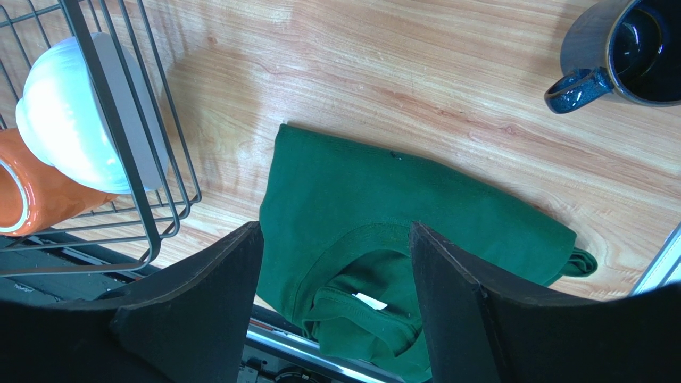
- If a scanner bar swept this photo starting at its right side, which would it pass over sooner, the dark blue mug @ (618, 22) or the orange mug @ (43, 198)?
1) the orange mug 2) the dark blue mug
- 2) the dark blue mug
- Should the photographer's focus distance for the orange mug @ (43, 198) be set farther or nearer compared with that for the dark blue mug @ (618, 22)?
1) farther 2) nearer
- 1) farther
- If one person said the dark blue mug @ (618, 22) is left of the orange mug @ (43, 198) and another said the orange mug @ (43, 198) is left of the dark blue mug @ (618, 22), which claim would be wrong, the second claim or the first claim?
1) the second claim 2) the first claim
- 2) the first claim
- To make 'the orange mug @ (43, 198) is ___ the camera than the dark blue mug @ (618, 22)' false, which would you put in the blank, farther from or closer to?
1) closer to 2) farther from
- 1) closer to
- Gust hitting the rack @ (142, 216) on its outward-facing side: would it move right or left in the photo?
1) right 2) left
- 1) right
